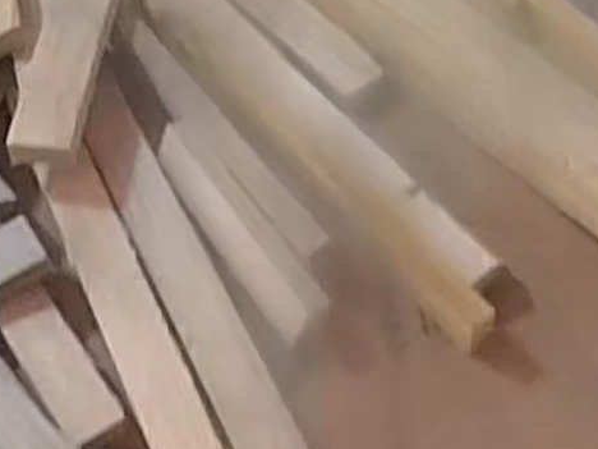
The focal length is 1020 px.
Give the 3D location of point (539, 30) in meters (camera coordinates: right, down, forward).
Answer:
(0.160, -0.129, 0.683)

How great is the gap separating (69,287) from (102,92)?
143 mm

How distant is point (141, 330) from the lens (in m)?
0.59

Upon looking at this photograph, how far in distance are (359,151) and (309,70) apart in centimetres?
9.6

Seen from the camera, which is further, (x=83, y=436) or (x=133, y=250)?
(x=133, y=250)

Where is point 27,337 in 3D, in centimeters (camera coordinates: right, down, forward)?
(-15.5, 6.4, 58.3)

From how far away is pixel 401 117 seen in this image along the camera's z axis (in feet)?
2.23

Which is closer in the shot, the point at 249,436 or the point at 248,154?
the point at 249,436

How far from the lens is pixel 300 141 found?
63.3cm

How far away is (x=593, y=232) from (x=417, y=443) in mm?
172

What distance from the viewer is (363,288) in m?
0.59

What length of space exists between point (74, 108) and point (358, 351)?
228 mm

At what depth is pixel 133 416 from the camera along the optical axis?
557 mm

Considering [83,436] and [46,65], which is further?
[46,65]

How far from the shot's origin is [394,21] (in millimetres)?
700

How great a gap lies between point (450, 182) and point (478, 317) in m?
0.12

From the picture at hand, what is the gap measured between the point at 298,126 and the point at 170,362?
0.17 metres

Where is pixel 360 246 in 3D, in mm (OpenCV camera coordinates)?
(36, 13, 599)

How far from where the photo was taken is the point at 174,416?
0.56 meters

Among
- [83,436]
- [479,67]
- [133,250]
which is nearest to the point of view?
[83,436]

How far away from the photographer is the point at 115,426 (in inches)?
21.76

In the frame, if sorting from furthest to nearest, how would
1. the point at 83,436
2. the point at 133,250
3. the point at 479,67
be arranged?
the point at 479,67
the point at 133,250
the point at 83,436

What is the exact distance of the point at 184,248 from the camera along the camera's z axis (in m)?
0.61
